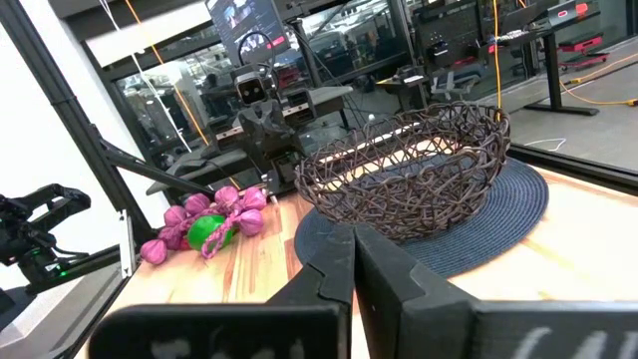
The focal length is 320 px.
* **axial distance tip to the basket at x=413, y=202:** 23.8 centimeters
* **end effector lateral offset to the basket at x=413, y=202:** right 8.9 centimeters
